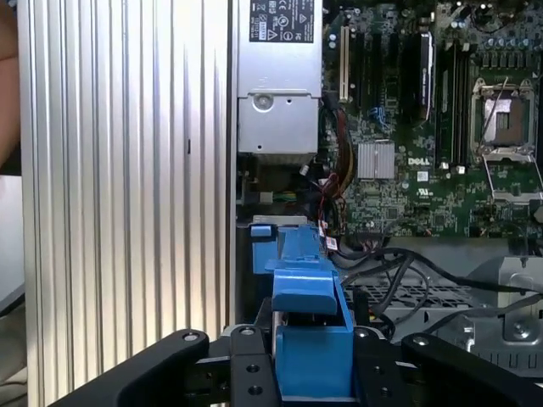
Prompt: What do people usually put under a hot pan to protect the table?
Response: A trivet

Prompt: What's the spatial distance between the point seen at x=307, y=306 and point x=211, y=204?
Response: It comes to 33.0 centimetres.

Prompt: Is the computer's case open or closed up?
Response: Open, insides exposed

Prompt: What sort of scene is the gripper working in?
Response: It's working over an opened-up computer with its circuit board and power supply showing.

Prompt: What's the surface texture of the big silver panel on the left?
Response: Parallel ridges running lengthwise

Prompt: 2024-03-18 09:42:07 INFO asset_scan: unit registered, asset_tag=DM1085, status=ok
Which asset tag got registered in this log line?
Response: The registered asset tag is DM1085.

